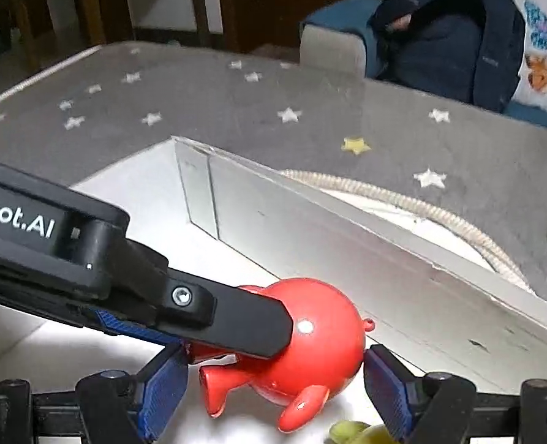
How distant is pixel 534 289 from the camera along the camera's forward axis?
25.1 cm

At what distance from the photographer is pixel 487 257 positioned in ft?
0.899

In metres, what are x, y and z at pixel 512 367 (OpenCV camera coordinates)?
(0.101, 0.061, 0.167)

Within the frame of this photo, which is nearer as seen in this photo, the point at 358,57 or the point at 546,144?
the point at 546,144

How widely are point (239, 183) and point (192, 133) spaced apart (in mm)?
195

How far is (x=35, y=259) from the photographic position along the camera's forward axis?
8.3 cm

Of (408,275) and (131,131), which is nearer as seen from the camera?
(408,275)

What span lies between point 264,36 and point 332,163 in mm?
2400

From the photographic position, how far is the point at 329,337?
0.447ft

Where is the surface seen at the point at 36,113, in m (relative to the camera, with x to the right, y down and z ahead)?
(-0.301, -0.141, 0.514)

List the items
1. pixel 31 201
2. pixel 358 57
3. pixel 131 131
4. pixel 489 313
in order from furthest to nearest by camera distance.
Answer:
pixel 358 57, pixel 131 131, pixel 489 313, pixel 31 201

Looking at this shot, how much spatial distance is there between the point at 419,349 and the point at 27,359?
218 mm

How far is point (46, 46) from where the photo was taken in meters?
3.341

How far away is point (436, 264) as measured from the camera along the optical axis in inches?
7.01

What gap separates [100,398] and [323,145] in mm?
335

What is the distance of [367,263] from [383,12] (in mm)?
1040

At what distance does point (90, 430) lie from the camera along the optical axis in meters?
0.070

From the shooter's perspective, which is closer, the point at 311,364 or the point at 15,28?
the point at 311,364

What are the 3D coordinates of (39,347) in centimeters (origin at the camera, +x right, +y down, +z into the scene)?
(-13.9, 7.3, 23.8)

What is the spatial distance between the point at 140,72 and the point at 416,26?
2.735 ft

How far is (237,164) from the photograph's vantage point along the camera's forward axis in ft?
0.795

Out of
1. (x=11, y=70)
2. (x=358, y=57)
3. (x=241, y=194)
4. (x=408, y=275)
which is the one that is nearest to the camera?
(x=408, y=275)

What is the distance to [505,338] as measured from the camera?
0.164m
